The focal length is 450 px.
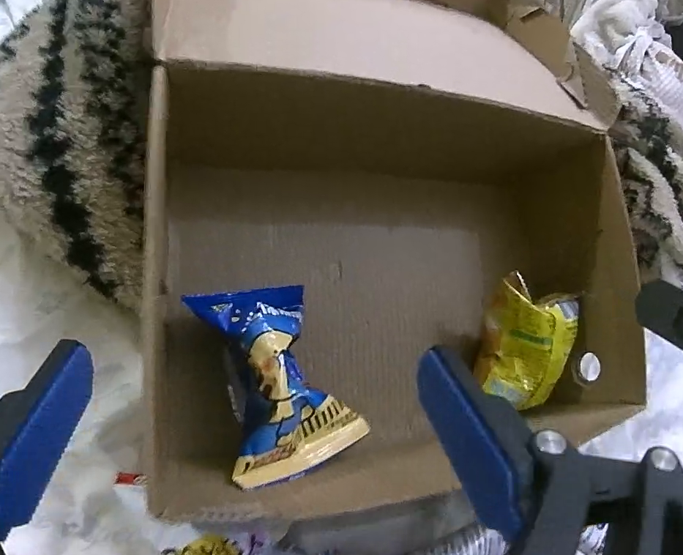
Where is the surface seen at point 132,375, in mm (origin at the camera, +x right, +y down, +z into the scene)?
(-117, 59, 235)

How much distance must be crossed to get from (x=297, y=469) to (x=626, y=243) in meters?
0.24

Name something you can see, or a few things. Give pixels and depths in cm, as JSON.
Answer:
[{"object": "open cardboard box", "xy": [367, 107], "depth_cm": 21.4}, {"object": "blue snack bag", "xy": [280, 385], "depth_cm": 19.4}, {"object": "yellow snack bag", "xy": [529, 342], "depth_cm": 26.3}, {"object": "striped fuzzy blanket", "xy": [60, 138], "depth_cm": 20.4}]

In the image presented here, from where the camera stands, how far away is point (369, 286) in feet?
0.94

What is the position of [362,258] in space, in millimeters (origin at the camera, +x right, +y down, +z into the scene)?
(14, -12, 288)

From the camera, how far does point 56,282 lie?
0.24 meters

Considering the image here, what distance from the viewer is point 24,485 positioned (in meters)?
0.06

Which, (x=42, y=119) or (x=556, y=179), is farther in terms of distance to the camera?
(x=556, y=179)

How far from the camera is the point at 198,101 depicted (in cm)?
19.0

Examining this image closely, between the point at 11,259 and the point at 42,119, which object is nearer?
the point at 42,119

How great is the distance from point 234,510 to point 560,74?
34.4cm

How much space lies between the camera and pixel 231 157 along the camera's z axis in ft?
0.83

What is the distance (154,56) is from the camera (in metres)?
0.16

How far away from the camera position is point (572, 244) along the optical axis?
29.8cm

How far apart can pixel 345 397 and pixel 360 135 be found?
15.0 cm

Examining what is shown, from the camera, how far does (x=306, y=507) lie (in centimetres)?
15.8

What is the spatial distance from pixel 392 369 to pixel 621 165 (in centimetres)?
28.4

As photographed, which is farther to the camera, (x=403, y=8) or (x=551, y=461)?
(x=403, y=8)
